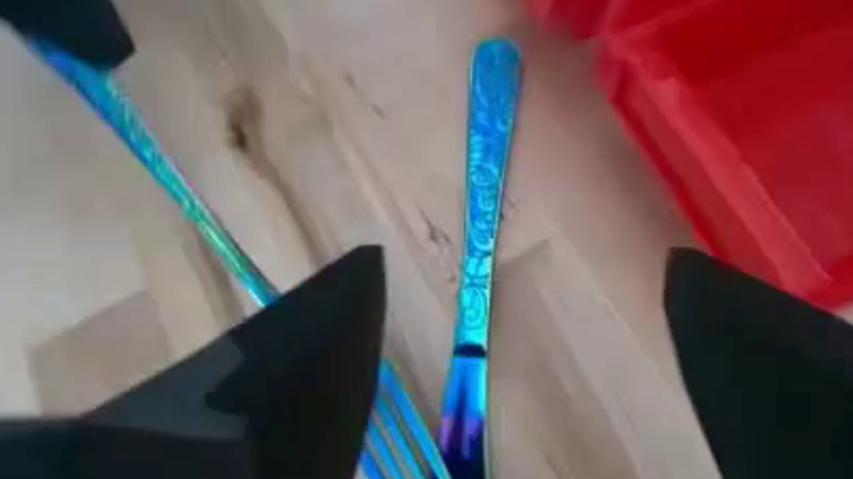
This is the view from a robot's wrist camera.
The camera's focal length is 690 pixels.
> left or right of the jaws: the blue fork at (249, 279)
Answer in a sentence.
The blue fork at (249, 279) is positioned to the gripper's left.
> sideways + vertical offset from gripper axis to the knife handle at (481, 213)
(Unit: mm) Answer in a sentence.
The alignment correction needed for the knife handle at (481, 213) in the gripper's frame is 6 mm left and 46 mm down.
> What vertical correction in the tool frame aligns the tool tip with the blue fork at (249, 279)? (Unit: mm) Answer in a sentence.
The up/down move of the end effector in its own frame that lines it up with the blue fork at (249, 279) is 66 mm down.
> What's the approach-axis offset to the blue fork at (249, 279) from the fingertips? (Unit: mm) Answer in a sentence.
Along the tool axis, the blue fork at (249, 279) sits beyond the tool tip by 111 mm.
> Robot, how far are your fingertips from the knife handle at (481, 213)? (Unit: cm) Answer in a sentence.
Distance from the claw tips to the knife handle at (481, 213) is estimated at 13.1 cm.
